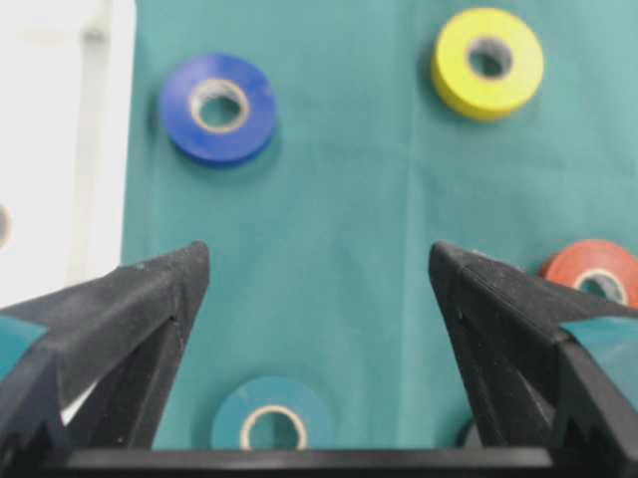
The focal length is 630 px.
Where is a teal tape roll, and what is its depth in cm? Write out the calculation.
Pixel: (271, 429)
Edges: (216, 412), (328, 412)
Apparent size = 328 - 216 = 112 px
Real size: about 6.5 cm
Distance from the camera = focal length * real size / apparent size = 630 * 6.5 / 112 = 36.6 cm
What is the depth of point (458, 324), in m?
0.14
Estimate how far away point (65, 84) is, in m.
0.42
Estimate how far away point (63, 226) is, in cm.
40.2
